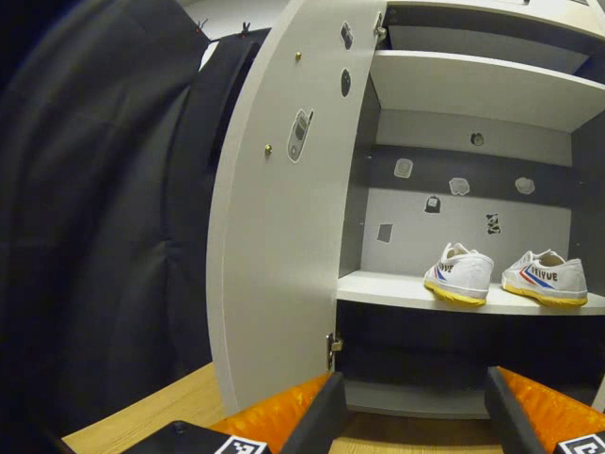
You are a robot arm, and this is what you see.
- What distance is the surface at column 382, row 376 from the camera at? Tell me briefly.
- Around 468 millimeters.
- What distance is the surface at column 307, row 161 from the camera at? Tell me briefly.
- Around 287 millimeters.
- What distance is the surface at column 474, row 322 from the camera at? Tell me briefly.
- Around 542 millimeters.
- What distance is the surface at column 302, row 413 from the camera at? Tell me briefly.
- Around 105 millimeters.
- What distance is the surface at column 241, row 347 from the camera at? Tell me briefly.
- Around 199 millimeters.
